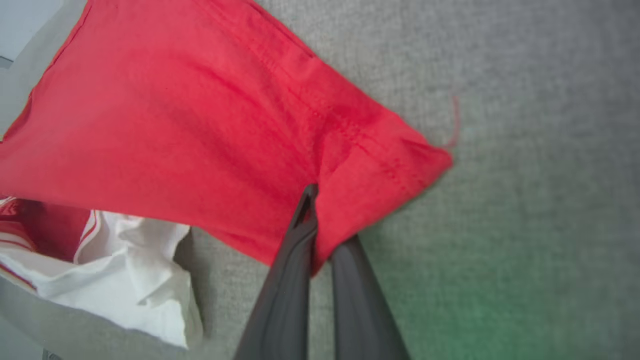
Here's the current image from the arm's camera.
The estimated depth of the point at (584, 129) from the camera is 0.06 m.
